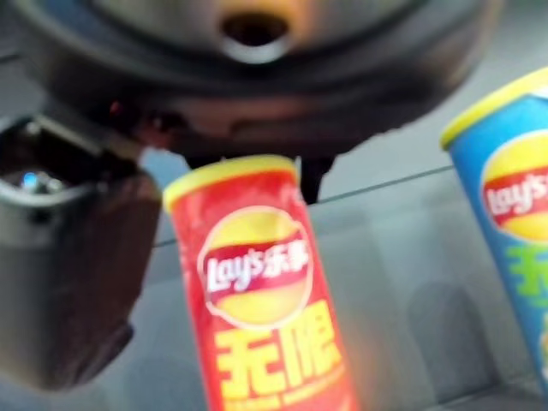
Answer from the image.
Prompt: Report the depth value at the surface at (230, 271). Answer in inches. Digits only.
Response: 4.0

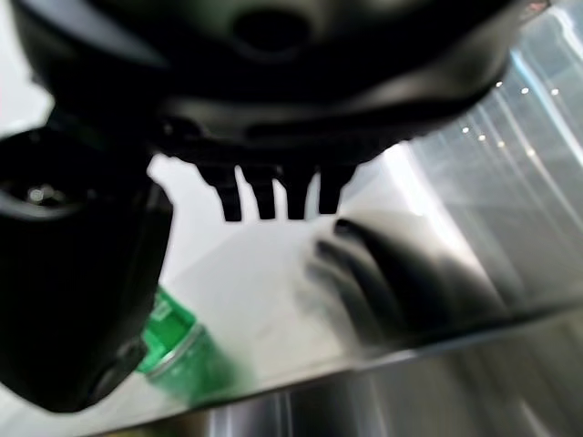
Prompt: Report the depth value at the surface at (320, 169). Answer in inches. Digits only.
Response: 3.3

